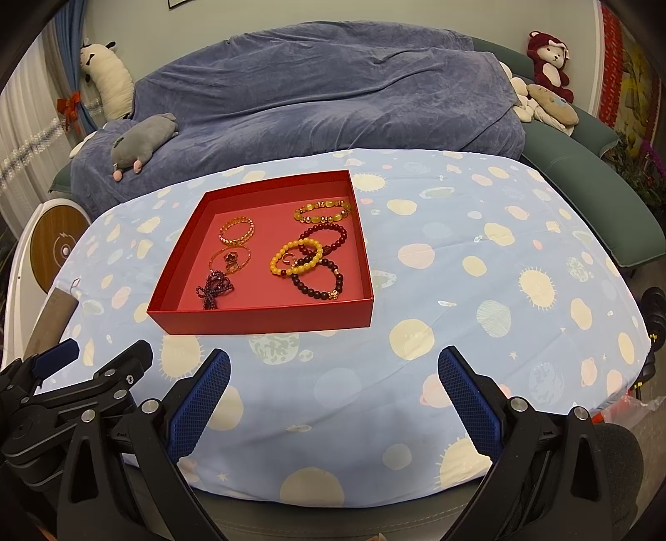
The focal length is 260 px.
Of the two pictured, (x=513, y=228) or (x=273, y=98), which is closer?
(x=513, y=228)

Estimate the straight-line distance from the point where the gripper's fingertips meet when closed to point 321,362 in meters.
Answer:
0.118

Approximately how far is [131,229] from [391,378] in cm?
56.8

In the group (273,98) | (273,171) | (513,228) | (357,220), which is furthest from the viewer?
(273,98)

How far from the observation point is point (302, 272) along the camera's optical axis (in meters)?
0.300

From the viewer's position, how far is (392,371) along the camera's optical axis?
226 mm

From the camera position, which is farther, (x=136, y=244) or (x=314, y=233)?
(x=136, y=244)

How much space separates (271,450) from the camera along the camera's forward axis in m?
0.185

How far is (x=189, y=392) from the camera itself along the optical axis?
0.075m

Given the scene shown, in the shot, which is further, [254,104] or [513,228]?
[254,104]

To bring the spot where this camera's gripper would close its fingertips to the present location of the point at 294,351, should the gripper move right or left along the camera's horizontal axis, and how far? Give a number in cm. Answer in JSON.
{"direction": "left", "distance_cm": 4.0}

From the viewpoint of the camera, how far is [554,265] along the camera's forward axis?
282 millimetres

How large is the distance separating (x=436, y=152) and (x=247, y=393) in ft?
1.936

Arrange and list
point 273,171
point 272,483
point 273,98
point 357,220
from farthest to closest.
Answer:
point 273,98 > point 273,171 > point 357,220 > point 272,483

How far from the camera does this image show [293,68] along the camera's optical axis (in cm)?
96.5

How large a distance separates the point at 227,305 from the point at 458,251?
0.983 ft

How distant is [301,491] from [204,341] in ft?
0.619

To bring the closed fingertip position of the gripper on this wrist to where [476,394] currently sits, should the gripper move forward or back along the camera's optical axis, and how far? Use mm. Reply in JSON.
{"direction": "back", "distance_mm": 56}

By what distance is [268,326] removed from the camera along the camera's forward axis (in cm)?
25.0

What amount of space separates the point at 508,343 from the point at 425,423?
0.412 feet

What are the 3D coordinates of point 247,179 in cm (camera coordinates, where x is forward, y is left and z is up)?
(48.7, 18.0, 20.9)

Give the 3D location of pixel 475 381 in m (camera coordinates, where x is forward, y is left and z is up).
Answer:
(0.078, -0.051, -0.037)

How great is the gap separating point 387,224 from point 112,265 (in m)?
0.514

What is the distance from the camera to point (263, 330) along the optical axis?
25.6 centimetres

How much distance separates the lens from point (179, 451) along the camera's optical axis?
0.188 ft

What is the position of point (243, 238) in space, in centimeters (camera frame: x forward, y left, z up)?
(35.3, 13.2, 6.0)

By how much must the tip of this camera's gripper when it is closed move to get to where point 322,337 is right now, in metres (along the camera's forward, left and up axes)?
(0.126, 0.013, -0.021)
